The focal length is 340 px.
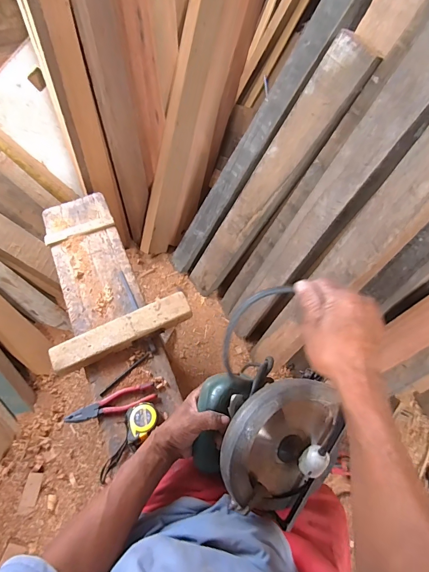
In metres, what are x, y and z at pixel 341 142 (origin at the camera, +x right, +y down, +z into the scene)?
(0.337, -0.380, 0.944)

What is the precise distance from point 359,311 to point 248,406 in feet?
0.674

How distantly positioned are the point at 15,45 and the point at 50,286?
2.993 ft

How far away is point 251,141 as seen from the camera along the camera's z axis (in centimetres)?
113.9

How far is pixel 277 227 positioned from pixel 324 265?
257mm

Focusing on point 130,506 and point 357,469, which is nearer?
point 357,469

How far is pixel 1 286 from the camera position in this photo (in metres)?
1.110

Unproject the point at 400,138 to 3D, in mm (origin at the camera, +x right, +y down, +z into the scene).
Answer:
(404, -319, 777)

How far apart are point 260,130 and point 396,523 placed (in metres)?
1.072

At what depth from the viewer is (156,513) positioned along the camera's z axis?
477 millimetres

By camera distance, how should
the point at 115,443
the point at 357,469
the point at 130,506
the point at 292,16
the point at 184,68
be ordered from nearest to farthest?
the point at 357,469 → the point at 130,506 → the point at 115,443 → the point at 184,68 → the point at 292,16

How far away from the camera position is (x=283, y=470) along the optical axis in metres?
0.515

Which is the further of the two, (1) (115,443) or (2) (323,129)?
(2) (323,129)

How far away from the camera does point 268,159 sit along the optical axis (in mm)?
1080

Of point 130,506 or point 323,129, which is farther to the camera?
point 323,129

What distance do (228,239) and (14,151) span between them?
36.18 inches

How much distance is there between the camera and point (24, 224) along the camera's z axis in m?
1.234

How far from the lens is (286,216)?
3.654 feet

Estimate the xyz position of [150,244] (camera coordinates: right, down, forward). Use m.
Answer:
(-0.287, -0.181, 1.505)

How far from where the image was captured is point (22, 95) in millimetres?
1359

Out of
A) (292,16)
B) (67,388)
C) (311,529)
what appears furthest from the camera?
(292,16)

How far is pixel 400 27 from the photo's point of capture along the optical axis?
82.3 centimetres

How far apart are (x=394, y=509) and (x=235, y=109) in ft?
5.440
